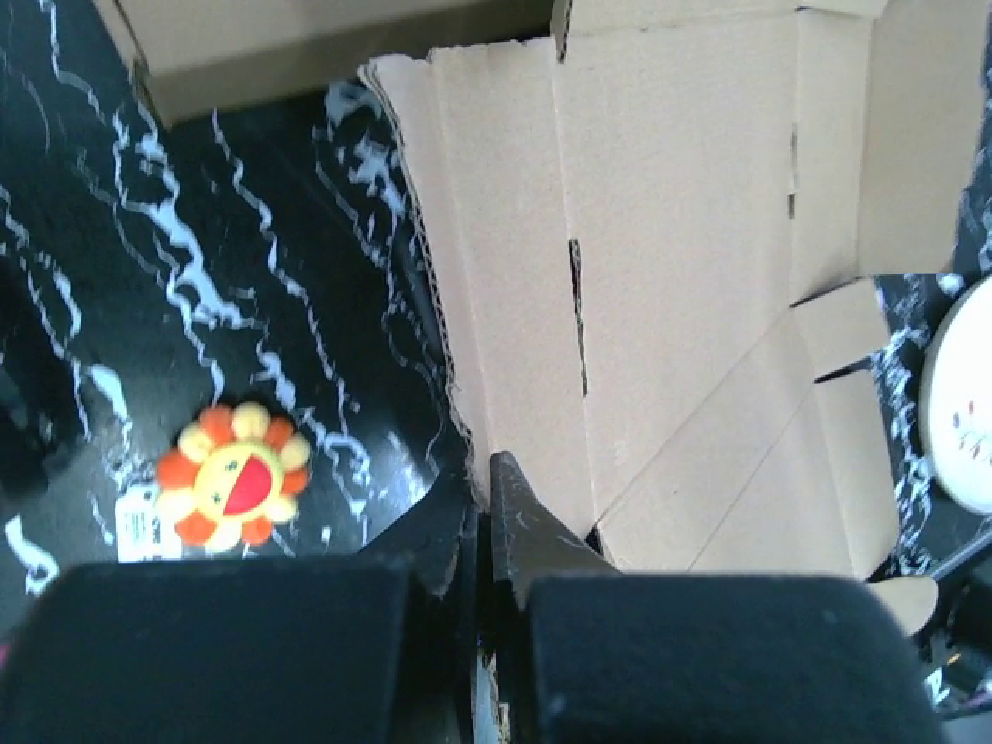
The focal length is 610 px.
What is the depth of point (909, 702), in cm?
3.0
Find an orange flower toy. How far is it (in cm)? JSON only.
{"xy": [233, 476], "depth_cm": 27.1}
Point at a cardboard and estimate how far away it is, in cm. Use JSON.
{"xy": [202, 55], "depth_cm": 21.6}
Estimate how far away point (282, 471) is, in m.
0.288
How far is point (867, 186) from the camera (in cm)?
40.7
